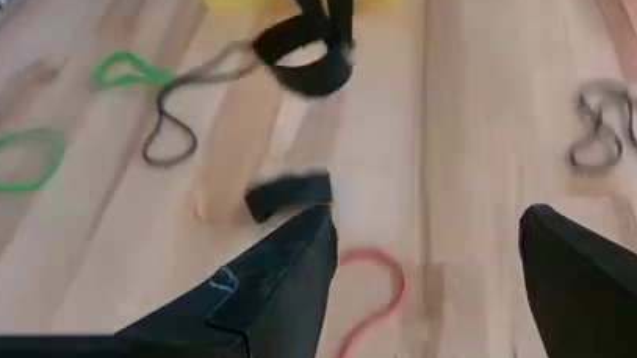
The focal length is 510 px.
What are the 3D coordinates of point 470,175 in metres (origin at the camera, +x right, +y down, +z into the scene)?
(0.091, -0.002, 0.299)

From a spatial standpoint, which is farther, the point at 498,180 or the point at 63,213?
the point at 63,213

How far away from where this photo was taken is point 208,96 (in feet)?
1.218

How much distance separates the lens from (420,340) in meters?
0.245

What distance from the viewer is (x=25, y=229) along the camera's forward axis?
319mm

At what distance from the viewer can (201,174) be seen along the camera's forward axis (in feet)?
1.074

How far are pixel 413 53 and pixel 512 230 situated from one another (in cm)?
16.3

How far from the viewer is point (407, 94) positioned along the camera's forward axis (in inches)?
13.69

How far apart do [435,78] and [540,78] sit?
7.4 cm

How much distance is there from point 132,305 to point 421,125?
0.195 m

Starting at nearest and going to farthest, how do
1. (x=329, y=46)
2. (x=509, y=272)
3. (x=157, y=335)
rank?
(x=157, y=335) < (x=329, y=46) < (x=509, y=272)

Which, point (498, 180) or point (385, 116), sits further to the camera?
point (385, 116)

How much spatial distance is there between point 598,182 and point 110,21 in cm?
39.9

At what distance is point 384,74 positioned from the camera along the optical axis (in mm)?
363

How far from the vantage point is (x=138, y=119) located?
365mm

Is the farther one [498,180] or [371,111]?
[371,111]

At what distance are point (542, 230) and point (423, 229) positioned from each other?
19.3 centimetres

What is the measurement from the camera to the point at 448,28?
0.387 m

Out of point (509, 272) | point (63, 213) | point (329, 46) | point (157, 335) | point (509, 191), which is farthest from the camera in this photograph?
point (63, 213)

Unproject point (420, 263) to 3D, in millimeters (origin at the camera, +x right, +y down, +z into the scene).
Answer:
(54, 44, 269)

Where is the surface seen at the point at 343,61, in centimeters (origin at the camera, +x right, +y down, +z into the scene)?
(1.2, -5.4, 23.1)

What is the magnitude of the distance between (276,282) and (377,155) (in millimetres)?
250

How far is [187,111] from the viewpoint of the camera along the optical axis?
36.3 centimetres
